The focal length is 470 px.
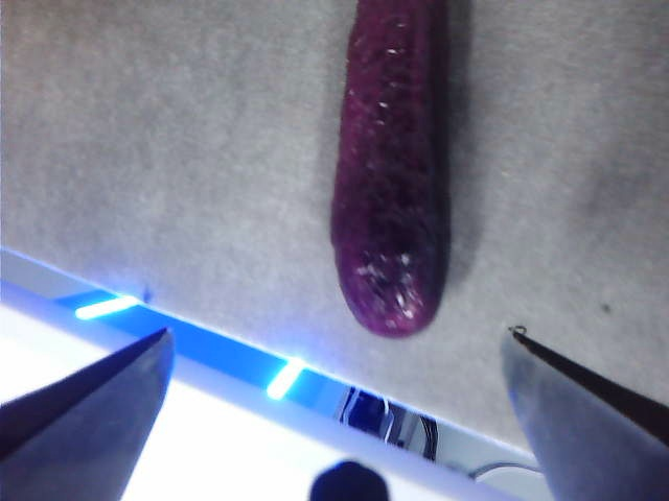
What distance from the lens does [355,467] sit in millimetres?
222

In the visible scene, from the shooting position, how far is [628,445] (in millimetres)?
81

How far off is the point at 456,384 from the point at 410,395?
0.021 metres

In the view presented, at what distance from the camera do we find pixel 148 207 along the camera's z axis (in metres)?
0.230

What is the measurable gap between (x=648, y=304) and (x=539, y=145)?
0.075 metres

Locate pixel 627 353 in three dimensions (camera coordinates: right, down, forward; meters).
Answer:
(0.114, 0.042, 0.189)

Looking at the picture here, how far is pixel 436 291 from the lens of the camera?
0.566 feet

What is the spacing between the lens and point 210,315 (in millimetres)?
233

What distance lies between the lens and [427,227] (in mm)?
167

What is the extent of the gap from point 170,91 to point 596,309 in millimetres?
205

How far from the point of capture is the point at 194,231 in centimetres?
22.6

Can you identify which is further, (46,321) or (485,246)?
(46,321)

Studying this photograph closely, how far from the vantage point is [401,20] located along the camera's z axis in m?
0.162

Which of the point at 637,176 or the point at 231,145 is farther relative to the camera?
the point at 231,145

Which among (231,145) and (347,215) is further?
(231,145)

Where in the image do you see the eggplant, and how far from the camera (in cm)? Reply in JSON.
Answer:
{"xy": [393, 167], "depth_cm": 16.5}

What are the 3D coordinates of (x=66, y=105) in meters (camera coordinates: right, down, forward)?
(-0.134, -0.070, 0.230)

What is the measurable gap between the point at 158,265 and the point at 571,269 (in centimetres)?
18.8
